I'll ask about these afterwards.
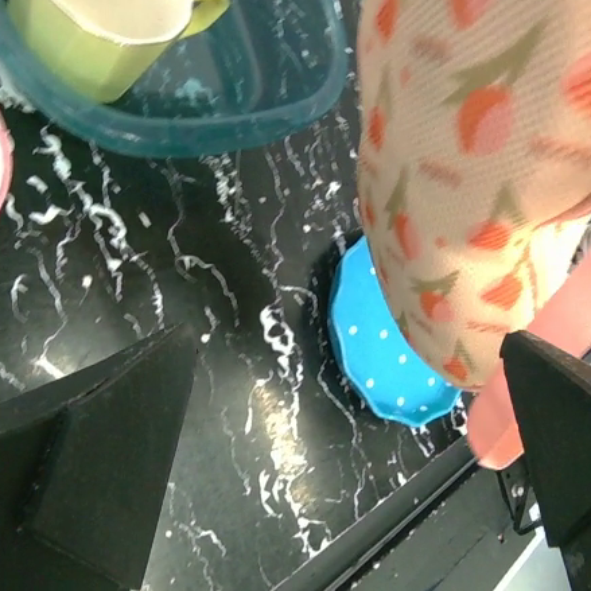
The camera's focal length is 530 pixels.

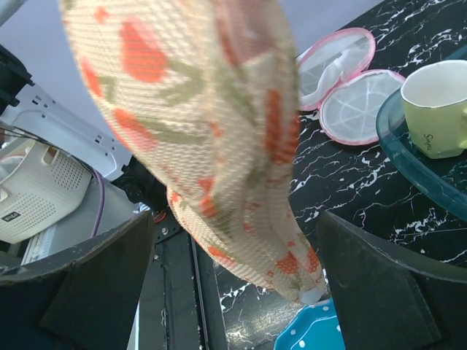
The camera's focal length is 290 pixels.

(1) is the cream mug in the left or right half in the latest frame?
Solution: Right
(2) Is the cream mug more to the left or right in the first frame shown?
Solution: Left
